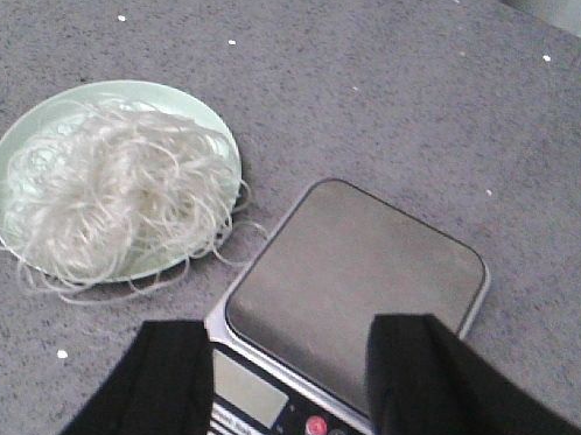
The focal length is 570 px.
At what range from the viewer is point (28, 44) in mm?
507

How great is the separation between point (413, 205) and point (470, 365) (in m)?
0.376

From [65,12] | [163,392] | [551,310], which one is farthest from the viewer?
[65,12]

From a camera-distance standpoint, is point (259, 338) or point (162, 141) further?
point (162, 141)

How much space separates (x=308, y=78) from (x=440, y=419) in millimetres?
462

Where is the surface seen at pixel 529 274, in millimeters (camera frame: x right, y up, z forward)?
(179, -43, 439)

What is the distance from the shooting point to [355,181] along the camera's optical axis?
1.529ft

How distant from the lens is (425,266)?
1.281 ft

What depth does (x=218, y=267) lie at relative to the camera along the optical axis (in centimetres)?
41.4

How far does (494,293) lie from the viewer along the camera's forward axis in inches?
16.83

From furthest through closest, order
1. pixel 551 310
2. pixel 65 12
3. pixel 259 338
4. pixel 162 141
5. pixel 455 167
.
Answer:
pixel 65 12
pixel 455 167
pixel 551 310
pixel 162 141
pixel 259 338

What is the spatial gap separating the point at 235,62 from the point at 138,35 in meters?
0.094

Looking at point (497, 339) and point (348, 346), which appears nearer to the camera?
point (348, 346)

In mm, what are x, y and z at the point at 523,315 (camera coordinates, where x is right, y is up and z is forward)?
(167, -70, 421)

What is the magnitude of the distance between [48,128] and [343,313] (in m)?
0.274

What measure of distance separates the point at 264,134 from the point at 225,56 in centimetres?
9.7

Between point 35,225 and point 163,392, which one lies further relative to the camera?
point 35,225

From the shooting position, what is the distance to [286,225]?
1.297ft

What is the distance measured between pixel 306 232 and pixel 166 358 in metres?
0.299

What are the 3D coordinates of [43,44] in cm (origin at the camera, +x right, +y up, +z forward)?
(-22.1, 15.5, 50.9)

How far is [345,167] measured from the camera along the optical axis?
473mm

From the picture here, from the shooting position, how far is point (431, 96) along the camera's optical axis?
52.6 centimetres

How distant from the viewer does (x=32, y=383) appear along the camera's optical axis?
14.23 inches
